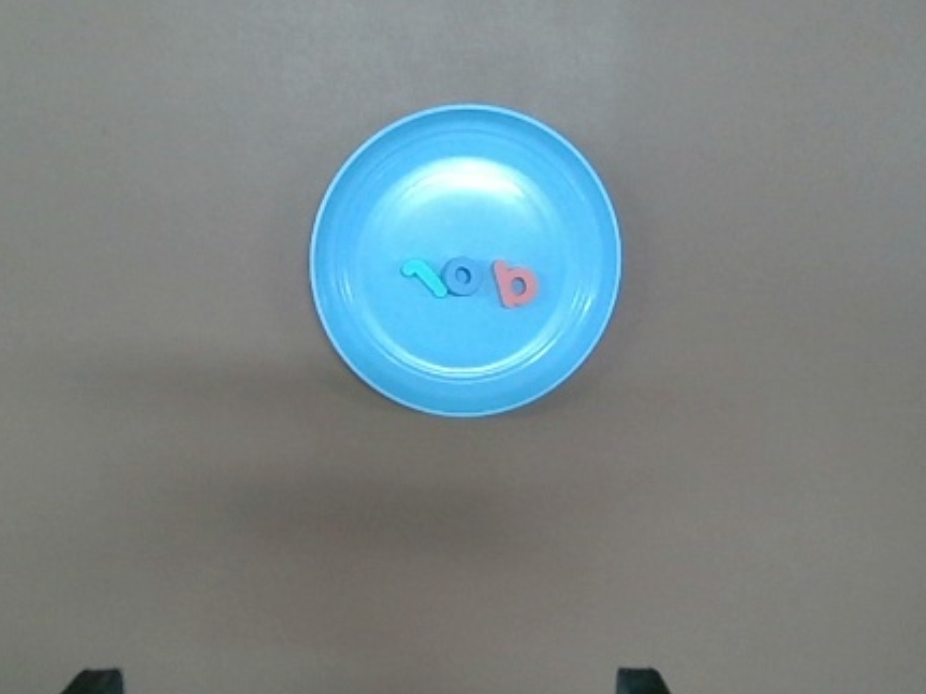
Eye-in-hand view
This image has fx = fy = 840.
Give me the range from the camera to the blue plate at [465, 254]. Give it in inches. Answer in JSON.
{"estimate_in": 21.5}
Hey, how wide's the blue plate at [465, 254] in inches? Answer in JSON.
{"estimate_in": 7.7}
